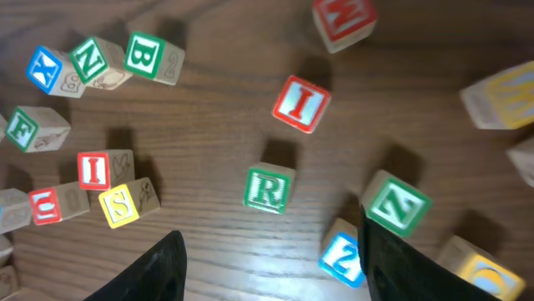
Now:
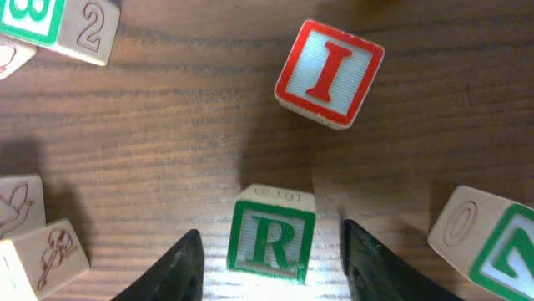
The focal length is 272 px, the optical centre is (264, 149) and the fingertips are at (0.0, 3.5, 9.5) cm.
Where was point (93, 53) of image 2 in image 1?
[170, 79]
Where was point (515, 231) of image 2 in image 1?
[390, 191]
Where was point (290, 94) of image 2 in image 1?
[280, 114]
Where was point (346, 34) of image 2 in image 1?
[310, 85]
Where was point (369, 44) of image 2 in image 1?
[322, 90]
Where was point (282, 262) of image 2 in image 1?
[272, 201]
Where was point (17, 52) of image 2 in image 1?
[125, 76]
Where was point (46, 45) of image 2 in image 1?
[148, 78]
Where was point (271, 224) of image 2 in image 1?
[267, 181]
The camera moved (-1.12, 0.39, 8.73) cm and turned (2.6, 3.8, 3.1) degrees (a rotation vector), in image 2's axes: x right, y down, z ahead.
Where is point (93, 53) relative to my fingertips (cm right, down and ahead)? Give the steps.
In image 1: (170, 79)
Lens distortion: small
Without the rotation = (170, 79) rotated by (-2.6, -3.8, -3.1) degrees = (147, 96)
Parallax in x = 147 - 93 = 54 px
Pixels from centre = 147 - 264 = -117 px
Depth = (focal length × move right - pixels from centre × move ahead) / parallax = (272 × (-1.12) - (-117) × 8.73) / 54 = (-304.64 - (-1021.41)) / 54 = 716.77 / 54 = 13.3 cm
Right of the camera = (x - centre x) × depth / focal length = (93 - 264) × 13.3 / 272 = -8.4 cm
Down from the camera = (y - centre y) × depth / focal length = (53 - 149) × 13.3 / 272 = -4.7 cm
From the fingertips = (right, down, depth) - fingertips = (-8.4, -4.7, 13.3) - (0.0, 3.5, 9.5) = (-8.4, -8.2, 3.8) cm
Would closing now pinch that exact spot? no
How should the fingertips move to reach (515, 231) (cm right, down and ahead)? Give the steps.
In image 1: (390, 191)
Lens distortion: small
Without the rotation = (390, 191) rotated by (-2.6, -3.8, -3.1) degrees = (372, 196)
Parallax in x = 372 - 515 = -143 px
Pixels from centre = 372 - 264 = 108 px
Depth = (focal length × move right - pixels from centre × move ahead) / parallax = (272 × (-1.12) - 108 × 8.73) / (-143) = (-304.64 - 942.84) / (-143) = -1247.48 / (-143) = 8.7 cm
Right of the camera = (x - centre x) × depth / focal length = (515 - 264) × 8.7 / 272 = 8.0 cm
Down from the camera = (y - centre y) × depth / focal length = (231 - 149) × 8.7 / 272 = 2.6 cm
From the fingertips = (right, down, depth) - fingertips = (8.0, 2.6, 8.7) - (0.0, 3.5, 9.5) = (8.0, -0.9, -0.8) cm
Would closing now pinch that exact spot? no
